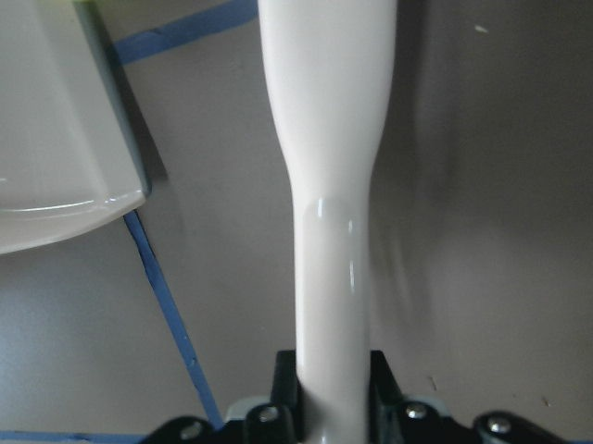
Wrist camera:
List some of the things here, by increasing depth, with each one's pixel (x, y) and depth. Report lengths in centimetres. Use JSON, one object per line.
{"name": "blue tape strip", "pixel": [133, 51], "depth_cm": 19.1}
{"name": "blue tape strip", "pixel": [154, 274], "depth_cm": 23.7}

